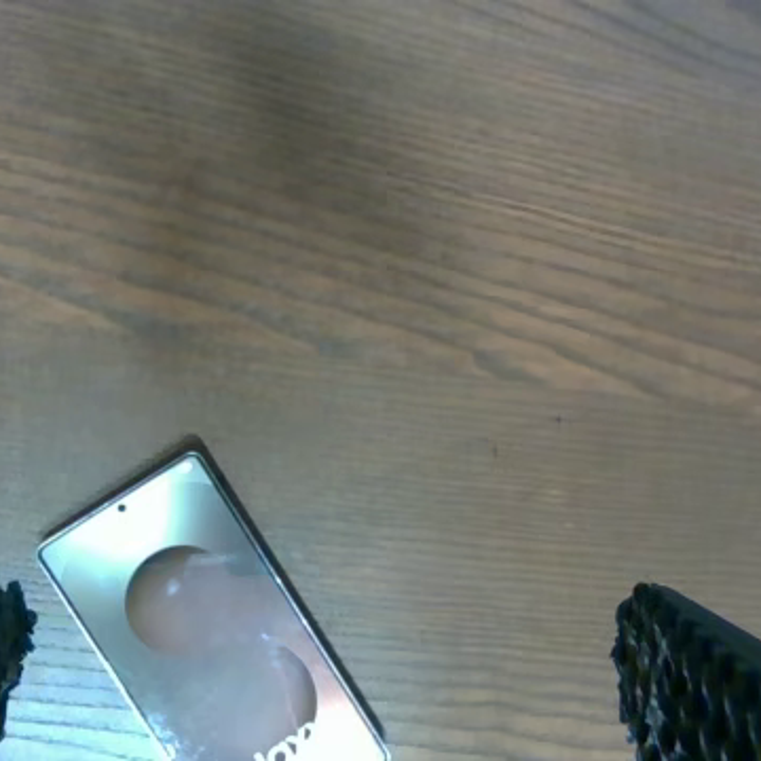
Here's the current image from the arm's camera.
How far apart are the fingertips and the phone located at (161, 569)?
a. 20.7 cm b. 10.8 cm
a. 20.7 cm
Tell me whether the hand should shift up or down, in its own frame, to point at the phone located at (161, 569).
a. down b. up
a. down
